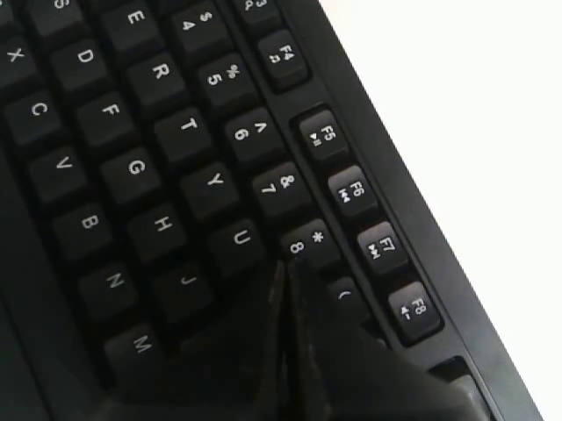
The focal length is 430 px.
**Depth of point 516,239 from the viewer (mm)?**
151

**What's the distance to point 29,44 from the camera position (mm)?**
134

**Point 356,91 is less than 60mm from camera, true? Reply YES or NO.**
NO

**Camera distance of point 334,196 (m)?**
0.127

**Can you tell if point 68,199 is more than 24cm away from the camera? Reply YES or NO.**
NO

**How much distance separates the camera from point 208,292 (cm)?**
12.3

